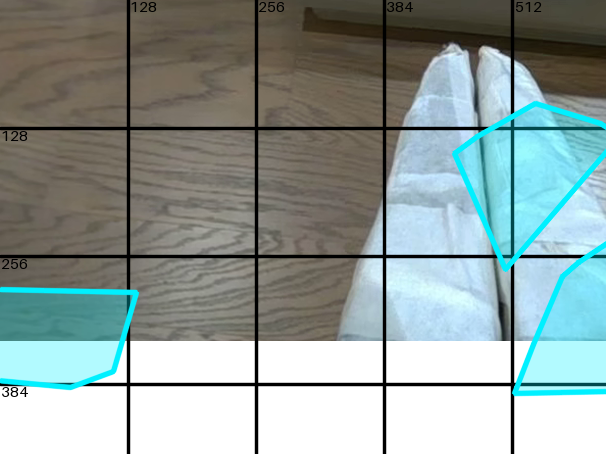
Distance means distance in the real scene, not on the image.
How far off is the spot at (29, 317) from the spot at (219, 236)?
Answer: 26.8 cm
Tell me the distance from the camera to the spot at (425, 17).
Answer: 84.7 cm
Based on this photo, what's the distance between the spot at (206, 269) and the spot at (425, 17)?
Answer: 43.7 cm
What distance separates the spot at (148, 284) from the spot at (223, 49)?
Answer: 33.5 cm
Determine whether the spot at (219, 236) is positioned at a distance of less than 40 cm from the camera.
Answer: no
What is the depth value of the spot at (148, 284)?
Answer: 92.5 cm
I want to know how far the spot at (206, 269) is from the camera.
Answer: 91.2 cm
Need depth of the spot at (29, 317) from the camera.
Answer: 95.1 cm
